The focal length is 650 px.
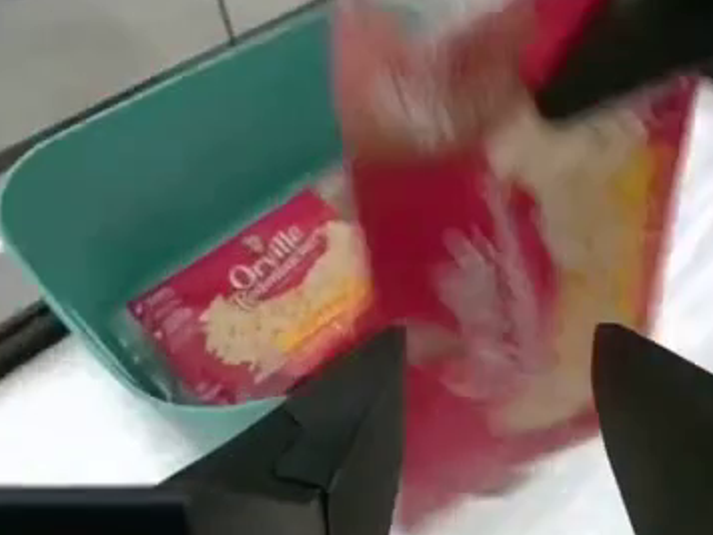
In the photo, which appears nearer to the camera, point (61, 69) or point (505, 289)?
point (505, 289)

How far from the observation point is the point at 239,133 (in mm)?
411

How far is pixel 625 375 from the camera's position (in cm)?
8.7

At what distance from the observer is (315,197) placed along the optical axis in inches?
16.54

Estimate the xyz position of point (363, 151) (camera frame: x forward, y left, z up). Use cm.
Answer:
(14.3, -0.2, 2.5)

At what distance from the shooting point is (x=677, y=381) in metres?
0.08

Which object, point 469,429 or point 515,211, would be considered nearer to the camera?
point 515,211

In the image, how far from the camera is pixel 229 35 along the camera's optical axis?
1940 millimetres

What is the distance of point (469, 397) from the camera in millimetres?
185

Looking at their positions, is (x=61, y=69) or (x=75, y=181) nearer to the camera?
(x=75, y=181)

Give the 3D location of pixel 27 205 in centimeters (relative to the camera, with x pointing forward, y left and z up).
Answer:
(32.8, 15.4, 3.0)

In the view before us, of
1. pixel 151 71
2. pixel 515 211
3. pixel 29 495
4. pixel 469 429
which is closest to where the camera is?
pixel 29 495

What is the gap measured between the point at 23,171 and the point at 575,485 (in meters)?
0.32

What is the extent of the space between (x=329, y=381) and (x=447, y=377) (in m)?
0.10

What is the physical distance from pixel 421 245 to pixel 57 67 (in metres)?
1.97

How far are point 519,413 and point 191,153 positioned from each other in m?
0.27

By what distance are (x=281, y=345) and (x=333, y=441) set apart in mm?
293

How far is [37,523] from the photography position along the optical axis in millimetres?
38

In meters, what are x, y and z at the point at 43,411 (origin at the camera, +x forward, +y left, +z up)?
(0.380, 0.169, -0.078)

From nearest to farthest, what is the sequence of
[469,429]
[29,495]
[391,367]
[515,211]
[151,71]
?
[29,495] → [391,367] → [515,211] → [469,429] → [151,71]

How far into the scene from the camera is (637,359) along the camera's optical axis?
0.285ft

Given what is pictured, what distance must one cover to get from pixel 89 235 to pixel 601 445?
0.31m

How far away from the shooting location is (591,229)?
169 mm
